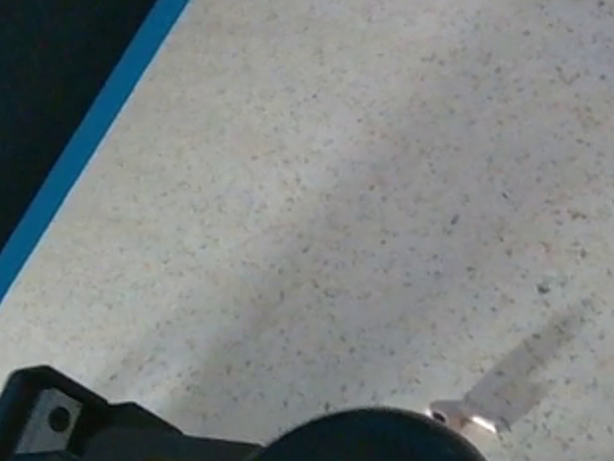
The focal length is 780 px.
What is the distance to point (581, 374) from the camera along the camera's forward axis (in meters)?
0.280

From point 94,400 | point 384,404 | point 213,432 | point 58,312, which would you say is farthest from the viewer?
point 58,312

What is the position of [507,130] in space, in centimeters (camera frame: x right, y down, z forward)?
(9.6, -4.8, 36.7)

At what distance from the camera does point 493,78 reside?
1.280 feet

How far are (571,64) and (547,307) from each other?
0.124m

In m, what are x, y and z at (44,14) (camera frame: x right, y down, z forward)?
(-0.221, -0.182, 0.710)

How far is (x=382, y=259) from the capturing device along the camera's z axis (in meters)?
0.382

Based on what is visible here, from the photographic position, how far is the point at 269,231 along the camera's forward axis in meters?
0.455

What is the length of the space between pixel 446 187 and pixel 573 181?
0.068 metres

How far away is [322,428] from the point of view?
11.6 centimetres

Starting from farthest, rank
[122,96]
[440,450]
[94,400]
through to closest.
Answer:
[122,96], [94,400], [440,450]

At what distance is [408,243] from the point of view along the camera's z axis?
0.375 m

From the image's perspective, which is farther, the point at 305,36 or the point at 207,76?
the point at 207,76

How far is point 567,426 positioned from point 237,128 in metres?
0.327

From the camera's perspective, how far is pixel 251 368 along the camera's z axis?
0.408 metres

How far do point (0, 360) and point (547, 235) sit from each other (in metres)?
0.446

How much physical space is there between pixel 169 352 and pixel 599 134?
0.272 meters

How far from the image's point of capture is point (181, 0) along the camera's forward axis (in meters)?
0.736

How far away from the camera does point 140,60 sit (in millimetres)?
733

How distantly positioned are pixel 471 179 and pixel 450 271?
4.8 centimetres

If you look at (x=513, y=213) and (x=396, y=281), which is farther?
(x=396, y=281)

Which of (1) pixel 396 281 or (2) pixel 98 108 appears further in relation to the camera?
(2) pixel 98 108

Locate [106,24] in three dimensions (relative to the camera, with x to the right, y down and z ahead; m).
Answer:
(-0.178, -0.183, 0.742)
